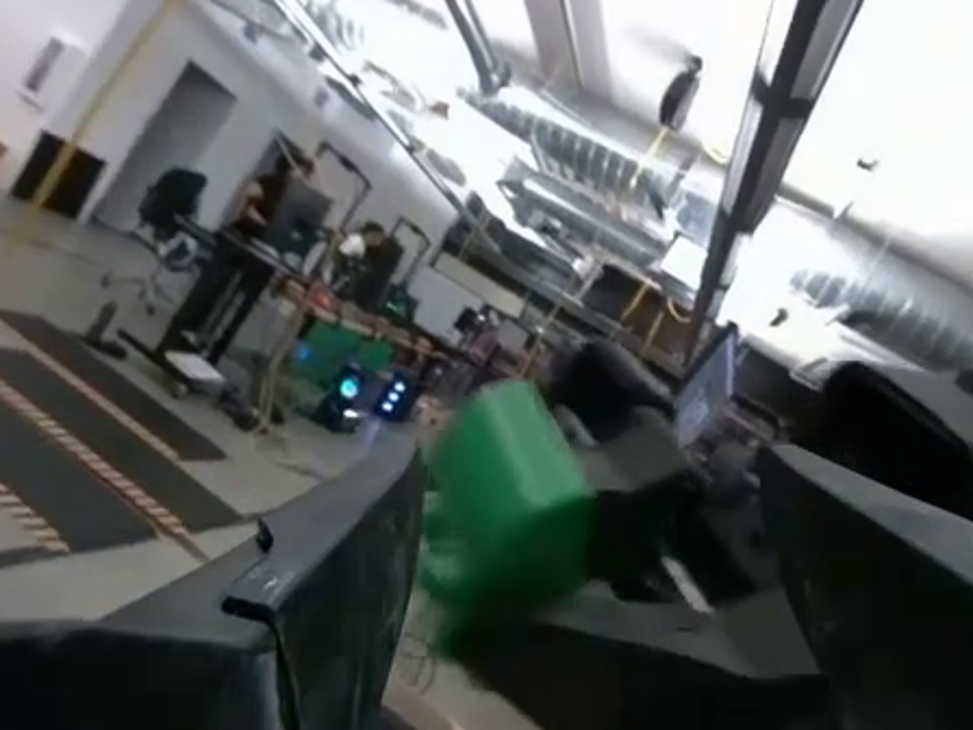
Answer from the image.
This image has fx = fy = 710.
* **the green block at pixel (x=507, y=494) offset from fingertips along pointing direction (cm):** 0.5
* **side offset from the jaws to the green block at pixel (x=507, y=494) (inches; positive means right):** -0.5
